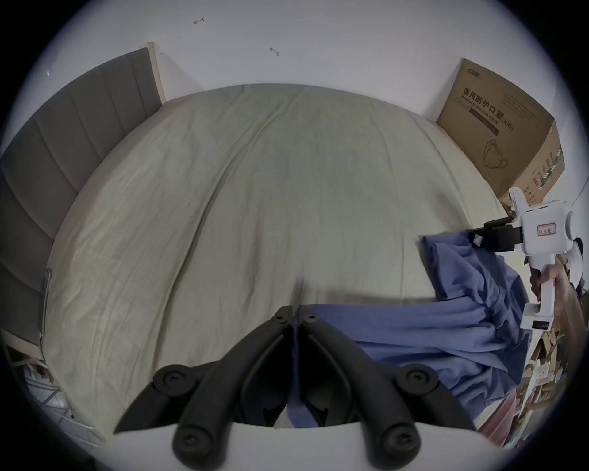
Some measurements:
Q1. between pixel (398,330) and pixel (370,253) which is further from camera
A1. Pixel (370,253).

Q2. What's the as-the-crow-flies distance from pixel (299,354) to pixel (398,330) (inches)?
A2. Approximately 4.5 inches.

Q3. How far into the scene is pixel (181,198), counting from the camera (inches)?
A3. Approximately 8.4 inches.

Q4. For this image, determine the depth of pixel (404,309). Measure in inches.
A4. Approximately 5.6 inches.

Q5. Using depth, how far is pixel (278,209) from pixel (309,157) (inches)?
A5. Approximately 4.9 inches.

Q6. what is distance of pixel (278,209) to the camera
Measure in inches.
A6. Approximately 8.4 inches.

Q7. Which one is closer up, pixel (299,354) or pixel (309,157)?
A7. Pixel (299,354).

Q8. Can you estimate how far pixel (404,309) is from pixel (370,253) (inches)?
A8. Approximately 3.0 inches.

